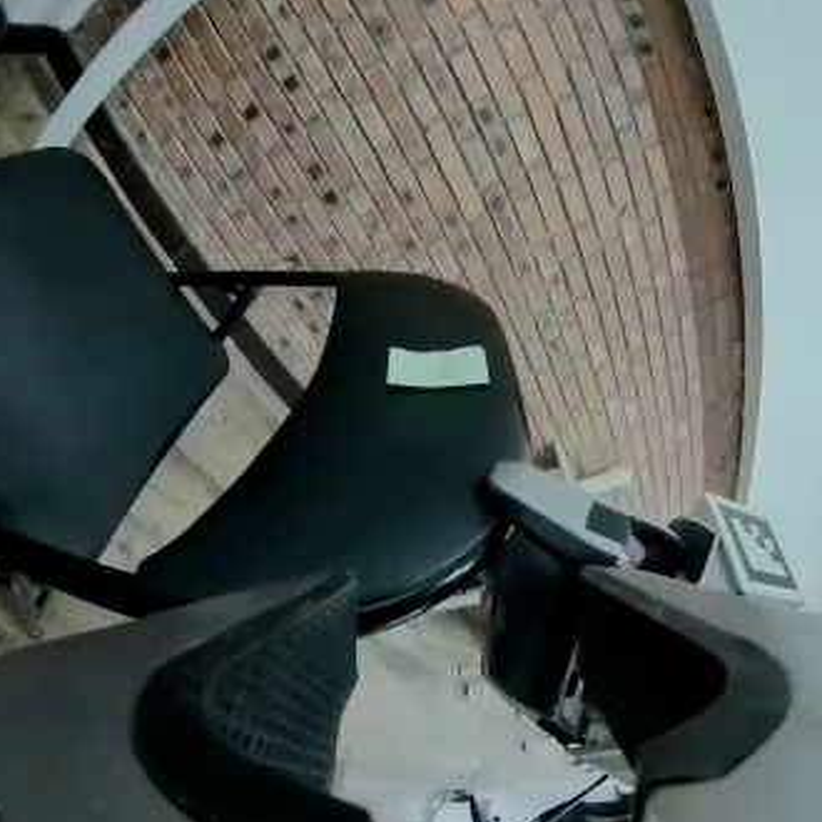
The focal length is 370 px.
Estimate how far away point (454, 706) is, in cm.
127.3
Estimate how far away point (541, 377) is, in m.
1.085
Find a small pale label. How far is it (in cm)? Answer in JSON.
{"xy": [434, 364], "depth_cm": 27.5}
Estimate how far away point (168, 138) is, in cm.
66.4
